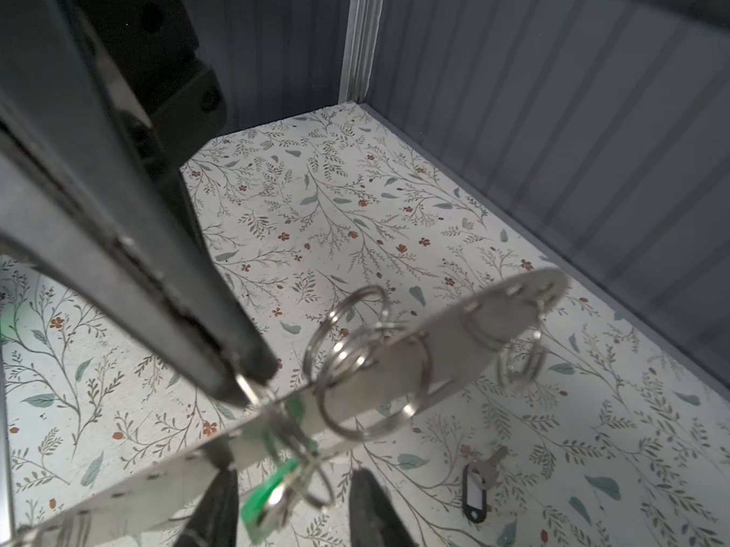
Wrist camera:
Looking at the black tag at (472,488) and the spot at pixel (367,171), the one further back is the spot at pixel (367,171).
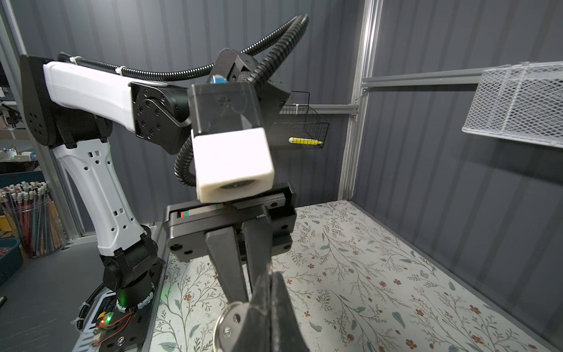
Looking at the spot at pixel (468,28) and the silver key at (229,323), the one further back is the spot at pixel (468,28).
